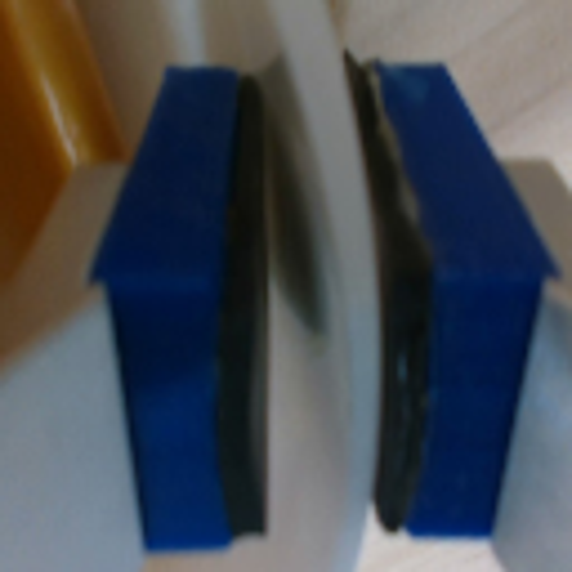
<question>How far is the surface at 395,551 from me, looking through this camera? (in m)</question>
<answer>Relative to the camera, the surface at 395,551 sits at a depth of 0.153 metres.</answer>
